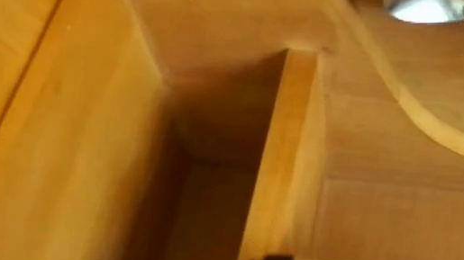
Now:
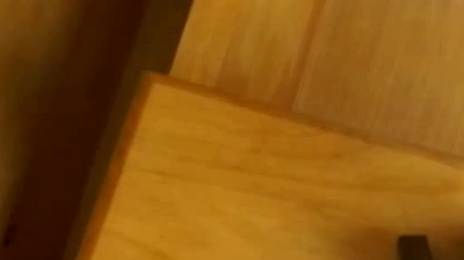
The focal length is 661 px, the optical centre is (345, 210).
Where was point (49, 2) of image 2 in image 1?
[118, 217]
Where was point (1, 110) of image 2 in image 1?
out of view
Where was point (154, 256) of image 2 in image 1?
out of view
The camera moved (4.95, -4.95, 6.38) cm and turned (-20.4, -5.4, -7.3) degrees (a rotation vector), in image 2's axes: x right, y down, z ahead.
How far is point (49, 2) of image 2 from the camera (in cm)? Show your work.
In image 1: (118, 217)
Lens distortion: small
With the camera's turn undone = (118, 217) rotated by (20.4, 5.4, 7.3) degrees = (189, -51)
Parallax in x = 189 − 49 = 140 px
Pixels from centre = 189 − 345 = -156 px
Depth = (focal length × move right − pixels from centre × move ahead) ÷ parallax = (661 × 4.95 − (-156) × 6.38) ÷ 140 = (3271.95 − (-995.28)) ÷ 140 = 4267.23 ÷ 140 = 30.5 cm
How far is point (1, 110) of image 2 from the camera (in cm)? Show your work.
In image 1: out of view, so can't triangulate
Estimated depth ≈ 29.1 cm
